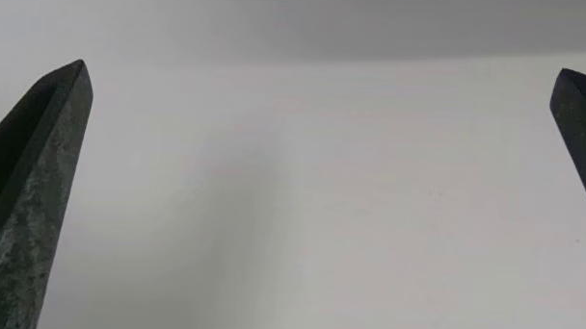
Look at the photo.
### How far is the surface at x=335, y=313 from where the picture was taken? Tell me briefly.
The surface at x=335, y=313 sits 24.6 centimetres from the camera.

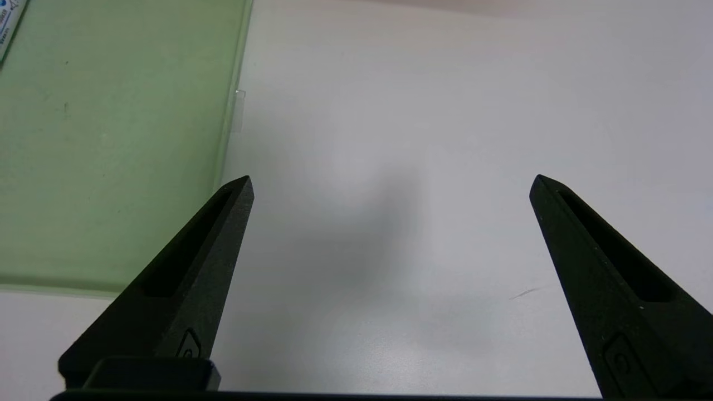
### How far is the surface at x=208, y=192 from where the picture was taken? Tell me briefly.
The surface at x=208, y=192 sits 22.9 centimetres from the camera.

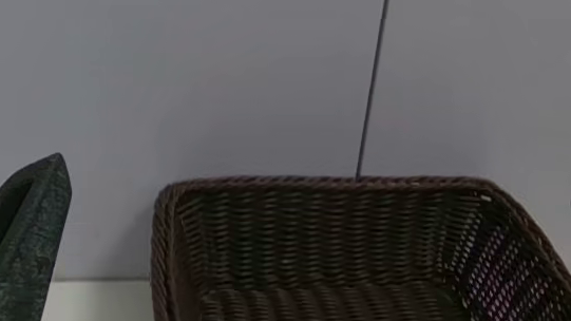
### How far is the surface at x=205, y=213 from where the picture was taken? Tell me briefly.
The surface at x=205, y=213 sits 55.3 centimetres from the camera.

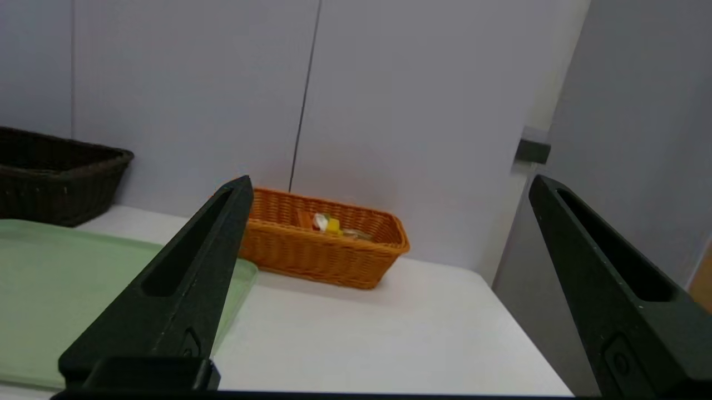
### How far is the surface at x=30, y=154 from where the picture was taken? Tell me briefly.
The surface at x=30, y=154 sits 63.6 centimetres from the camera.

